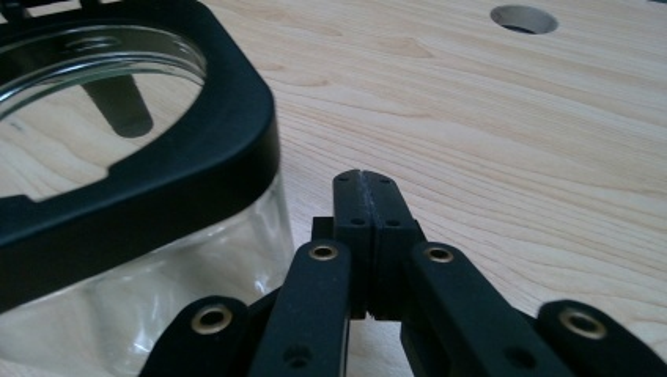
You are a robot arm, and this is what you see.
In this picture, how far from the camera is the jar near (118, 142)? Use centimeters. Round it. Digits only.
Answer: 18
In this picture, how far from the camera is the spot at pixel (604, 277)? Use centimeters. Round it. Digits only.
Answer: 13
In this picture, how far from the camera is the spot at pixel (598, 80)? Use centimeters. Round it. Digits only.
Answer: 22
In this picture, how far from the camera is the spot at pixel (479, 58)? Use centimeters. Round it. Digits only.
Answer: 23
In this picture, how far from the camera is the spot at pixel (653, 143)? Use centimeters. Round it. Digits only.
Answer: 18
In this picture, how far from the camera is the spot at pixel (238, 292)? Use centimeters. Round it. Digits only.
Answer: 12
